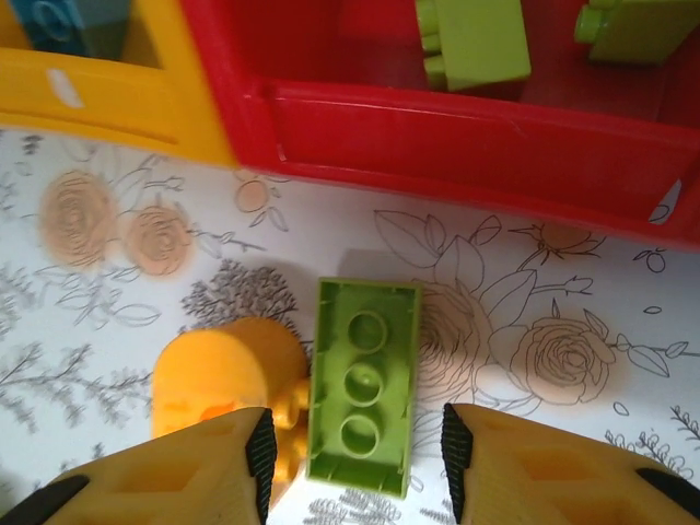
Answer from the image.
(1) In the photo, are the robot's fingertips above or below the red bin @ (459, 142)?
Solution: below
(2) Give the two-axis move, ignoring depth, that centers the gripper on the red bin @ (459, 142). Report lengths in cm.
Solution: right by 2.3 cm; up by 5.6 cm
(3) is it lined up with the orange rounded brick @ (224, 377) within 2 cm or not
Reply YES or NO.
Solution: NO
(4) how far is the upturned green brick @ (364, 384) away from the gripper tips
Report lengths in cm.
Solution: 3.9 cm
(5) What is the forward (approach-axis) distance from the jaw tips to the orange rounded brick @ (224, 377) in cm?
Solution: 2.6 cm
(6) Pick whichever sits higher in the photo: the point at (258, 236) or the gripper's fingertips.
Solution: the point at (258, 236)
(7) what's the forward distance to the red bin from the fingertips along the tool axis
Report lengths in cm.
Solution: 2.7 cm
